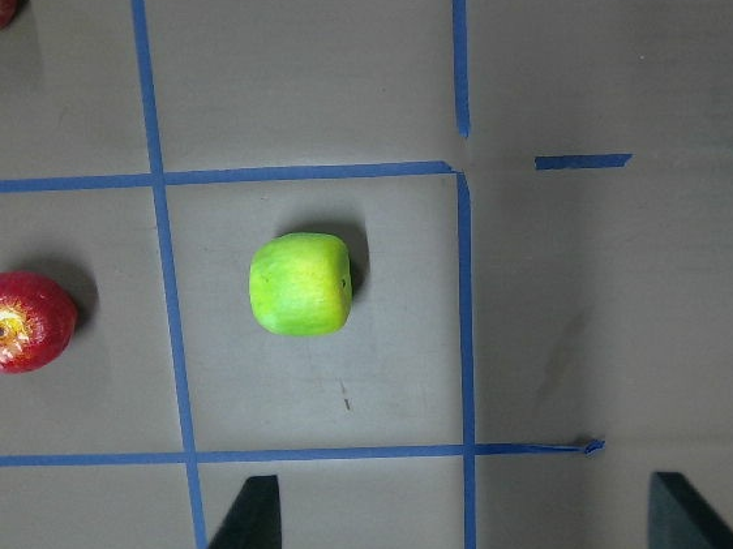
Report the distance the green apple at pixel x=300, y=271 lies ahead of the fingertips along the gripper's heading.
Roughly 10 in.
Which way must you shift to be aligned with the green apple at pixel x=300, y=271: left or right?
It's left for the green apple at pixel x=300, y=271.
